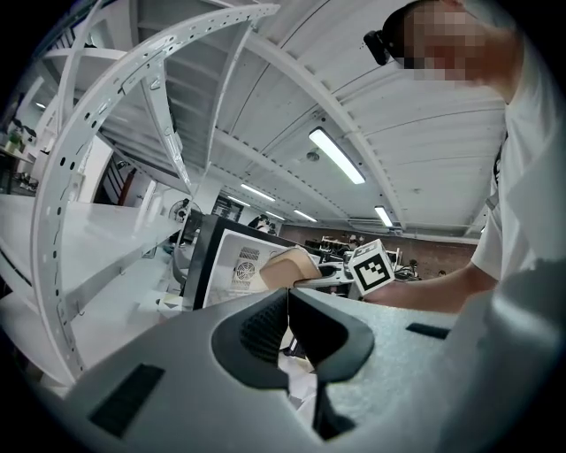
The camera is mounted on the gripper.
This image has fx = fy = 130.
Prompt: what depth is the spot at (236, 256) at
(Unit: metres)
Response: Depth: 0.51 metres.

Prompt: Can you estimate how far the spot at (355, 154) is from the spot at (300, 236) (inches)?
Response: 151 inches

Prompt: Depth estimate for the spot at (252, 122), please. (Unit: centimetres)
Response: The camera is 188 centimetres from the spot at (252, 122).

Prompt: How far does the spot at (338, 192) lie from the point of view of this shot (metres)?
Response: 3.34 metres or so.

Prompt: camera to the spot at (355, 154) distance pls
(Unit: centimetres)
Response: Its depth is about 186 centimetres.

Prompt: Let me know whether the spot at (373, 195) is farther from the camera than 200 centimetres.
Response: yes

